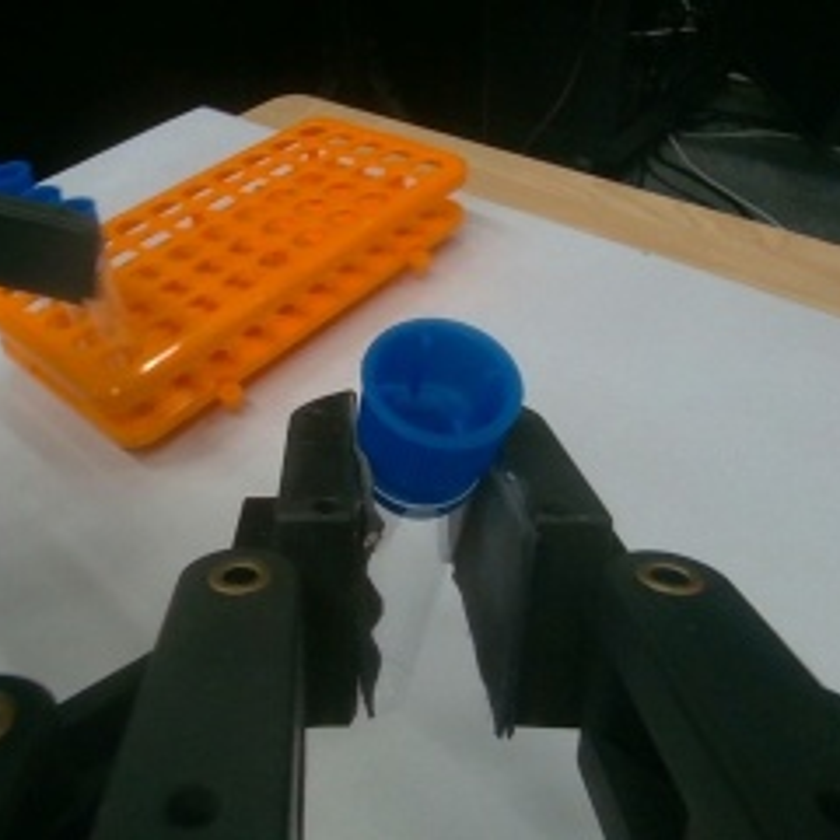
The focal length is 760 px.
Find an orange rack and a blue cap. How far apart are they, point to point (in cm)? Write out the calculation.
Orange rack: pixel (281, 236), depth ≈ 37.5 cm
Blue cap: pixel (442, 376), depth ≈ 8.7 cm
Offset across the image ≈ 9.3 cm
Depth offset = 37.5 - 8.7 = 28.8 cm
Straight-line distance = √(offset across the image² + depth offset²) = √(9.3² + 28.8²) = 30.3 cm
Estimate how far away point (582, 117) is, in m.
1.529
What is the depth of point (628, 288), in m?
0.390
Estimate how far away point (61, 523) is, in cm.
31.8
